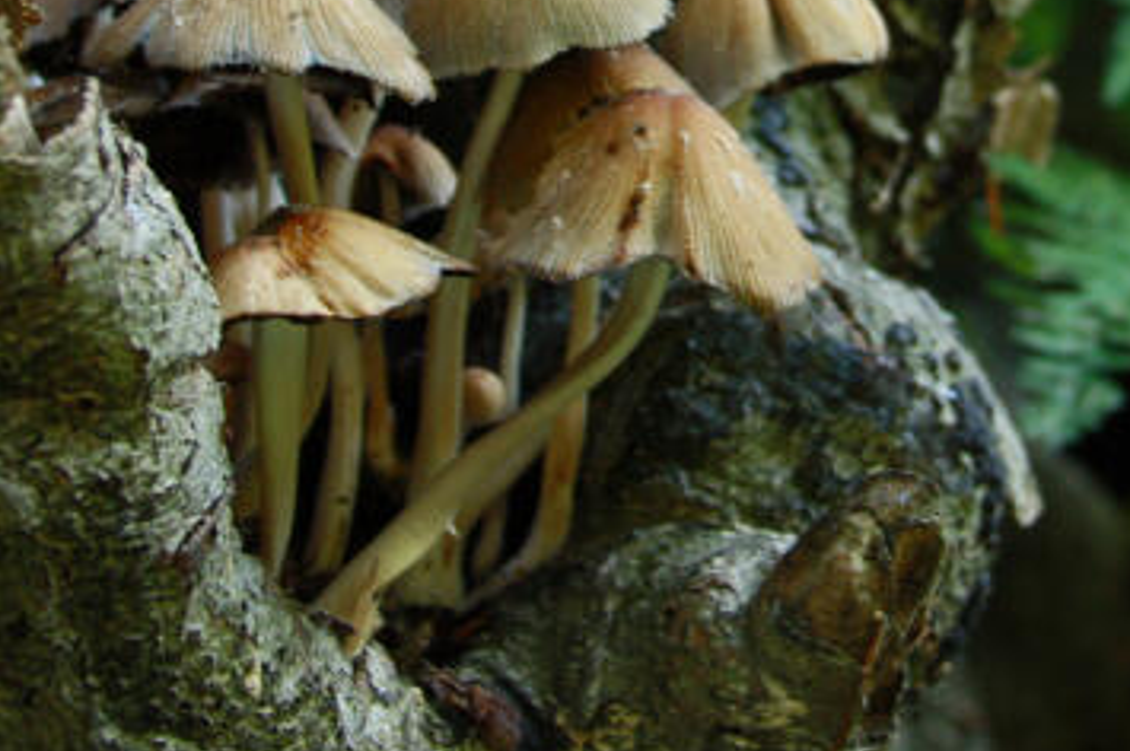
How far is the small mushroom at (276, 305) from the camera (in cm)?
37.0
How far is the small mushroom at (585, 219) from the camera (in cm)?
37.8
